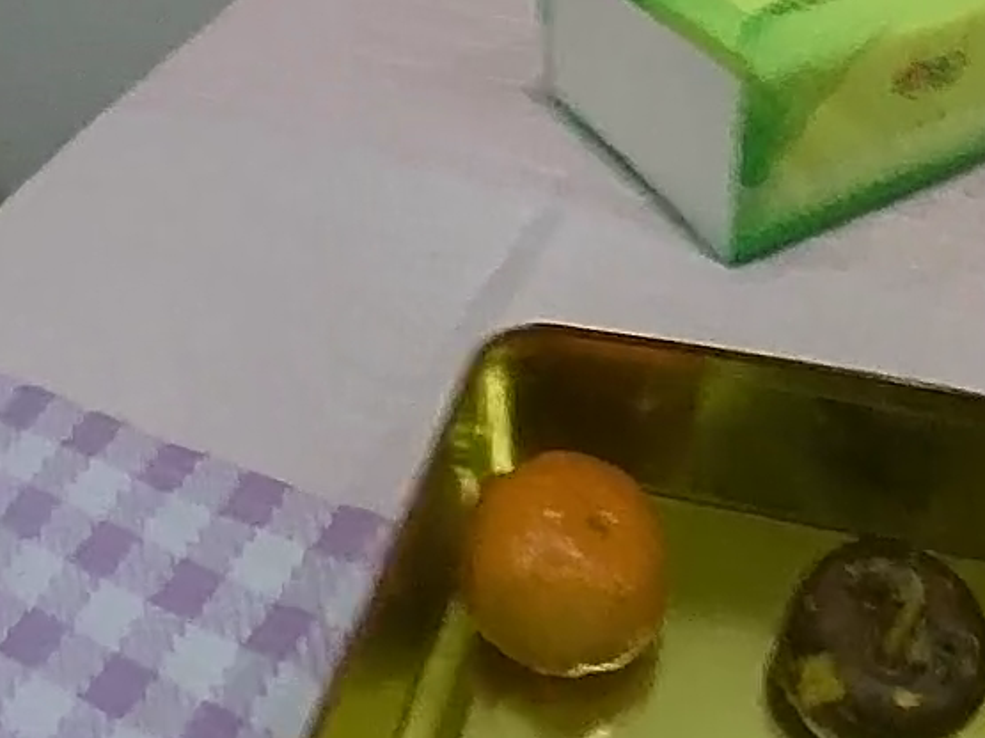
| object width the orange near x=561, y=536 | 4 cm |
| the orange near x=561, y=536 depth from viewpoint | 19 cm |
